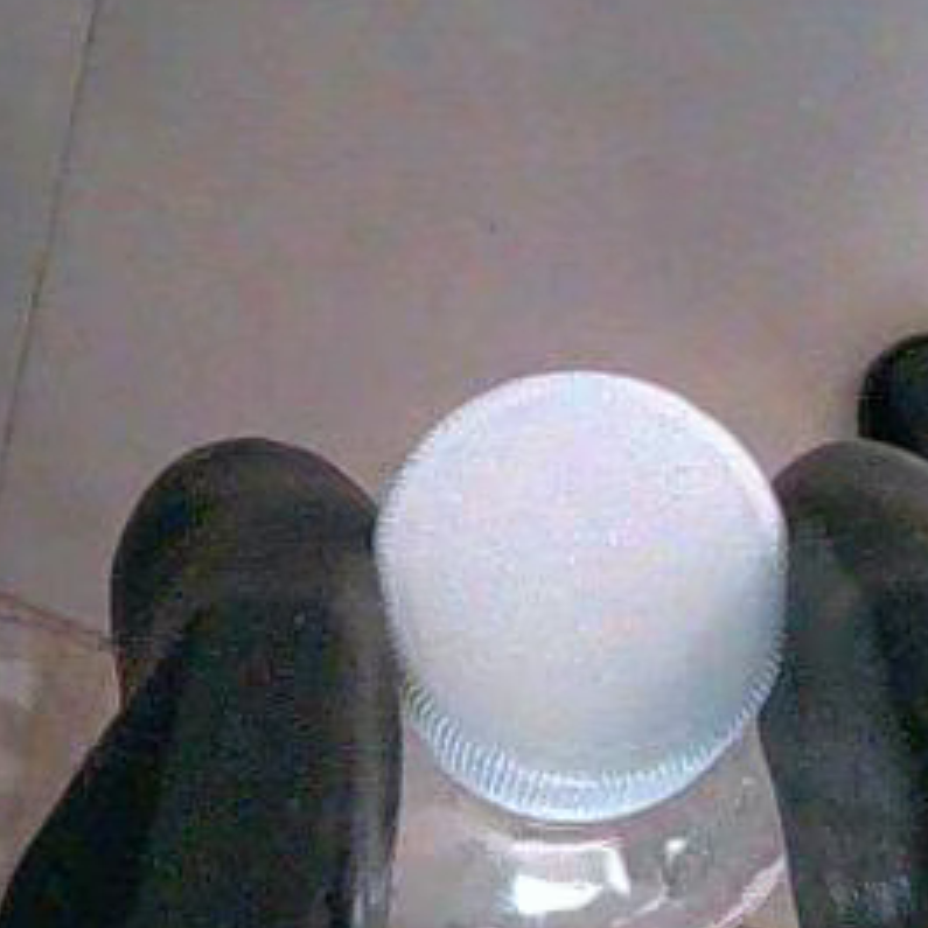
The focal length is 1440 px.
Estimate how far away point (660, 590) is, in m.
0.089
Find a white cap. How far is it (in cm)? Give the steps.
Location: (576, 534)
Endpoints: (542, 375), (638, 806)
Apparent span = √((638 − 542)² + (806 − 375)²) = 442 px
True span ≈ 2.8 cm
Distance = focal length × true span ÷ apparent span = 1440 × 2.8 ÷ 442 = 9.1 cm
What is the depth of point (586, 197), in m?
0.621
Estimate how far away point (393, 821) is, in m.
0.082
